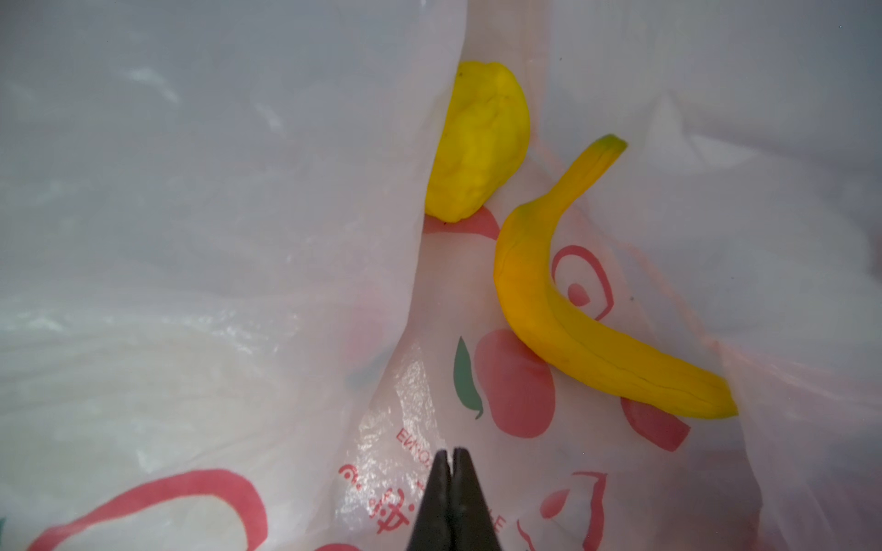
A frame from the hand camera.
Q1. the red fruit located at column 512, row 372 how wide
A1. Approximately 4.4 centimetres.

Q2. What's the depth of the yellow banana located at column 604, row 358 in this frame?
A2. Looks like 17.4 centimetres.

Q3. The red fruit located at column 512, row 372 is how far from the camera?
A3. Maybe 18.8 centimetres.

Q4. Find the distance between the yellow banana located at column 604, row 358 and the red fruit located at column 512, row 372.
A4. About 5.2 centimetres, straight-line.

